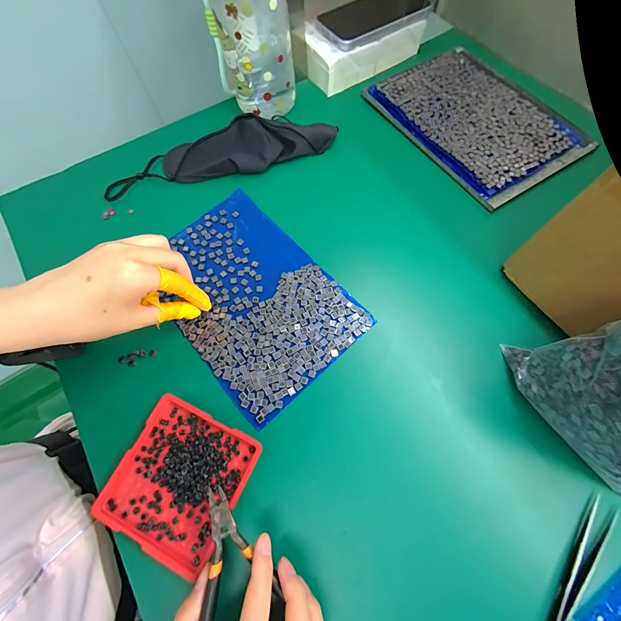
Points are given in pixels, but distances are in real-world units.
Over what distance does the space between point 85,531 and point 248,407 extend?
0.177 metres

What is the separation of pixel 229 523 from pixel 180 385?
0.412 ft

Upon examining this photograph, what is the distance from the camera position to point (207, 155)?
34.9 centimetres

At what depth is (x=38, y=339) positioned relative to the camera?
0.659 feet

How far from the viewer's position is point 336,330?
10.93 inches

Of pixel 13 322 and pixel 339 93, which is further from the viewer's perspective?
pixel 339 93

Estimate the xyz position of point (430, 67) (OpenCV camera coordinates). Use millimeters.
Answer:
(170, -344, 407)

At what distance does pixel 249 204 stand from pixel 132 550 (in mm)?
332

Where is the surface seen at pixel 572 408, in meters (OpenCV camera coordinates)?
(0.179, 0.067, 0.196)

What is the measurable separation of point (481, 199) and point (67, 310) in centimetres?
40.9

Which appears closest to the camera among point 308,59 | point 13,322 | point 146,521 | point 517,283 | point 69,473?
point 13,322

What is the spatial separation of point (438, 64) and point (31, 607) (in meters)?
0.680

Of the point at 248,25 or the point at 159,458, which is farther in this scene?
the point at 248,25

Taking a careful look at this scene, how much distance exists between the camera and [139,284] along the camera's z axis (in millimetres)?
215

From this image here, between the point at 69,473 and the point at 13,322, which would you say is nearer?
the point at 13,322

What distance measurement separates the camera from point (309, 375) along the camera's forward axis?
0.262 metres

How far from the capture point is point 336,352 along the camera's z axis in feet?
0.885

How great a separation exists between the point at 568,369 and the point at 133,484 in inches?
13.48

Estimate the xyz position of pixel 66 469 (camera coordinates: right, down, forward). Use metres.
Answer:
(-0.263, 0.171, 0.311)

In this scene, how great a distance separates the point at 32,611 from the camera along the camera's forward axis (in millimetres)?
177

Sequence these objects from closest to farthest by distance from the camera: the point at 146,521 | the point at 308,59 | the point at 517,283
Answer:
the point at 146,521 → the point at 517,283 → the point at 308,59

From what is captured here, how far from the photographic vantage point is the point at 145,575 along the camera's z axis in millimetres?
209

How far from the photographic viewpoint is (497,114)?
0.369 meters
